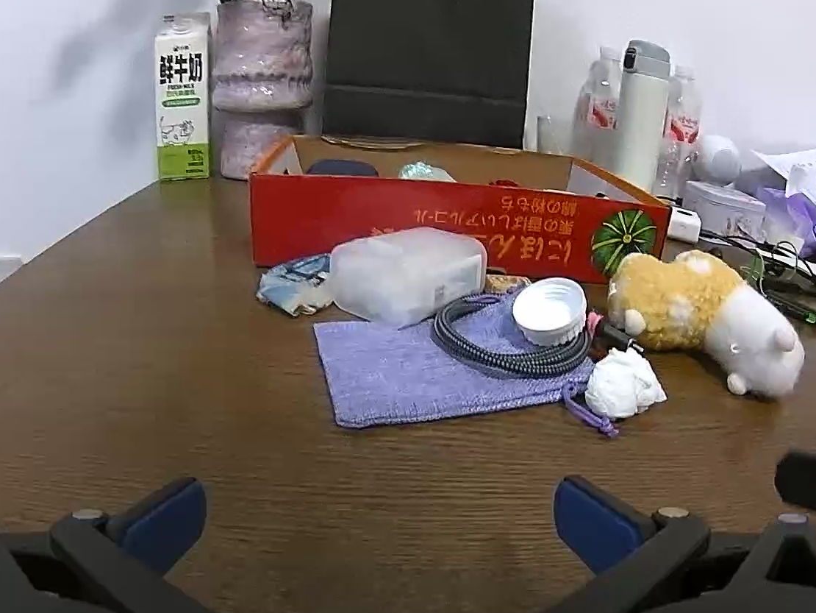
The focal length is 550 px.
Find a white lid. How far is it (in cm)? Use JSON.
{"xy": [549, 311], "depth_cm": 28.8}
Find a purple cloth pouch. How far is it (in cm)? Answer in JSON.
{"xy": [407, 372], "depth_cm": 27.2}
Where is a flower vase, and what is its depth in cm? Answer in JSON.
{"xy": [260, 82], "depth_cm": 60.5}
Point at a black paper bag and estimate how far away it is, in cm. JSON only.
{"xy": [431, 40], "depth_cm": 59.5}
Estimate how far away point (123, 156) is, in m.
0.766
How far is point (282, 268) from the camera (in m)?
0.362
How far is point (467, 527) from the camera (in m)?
0.191
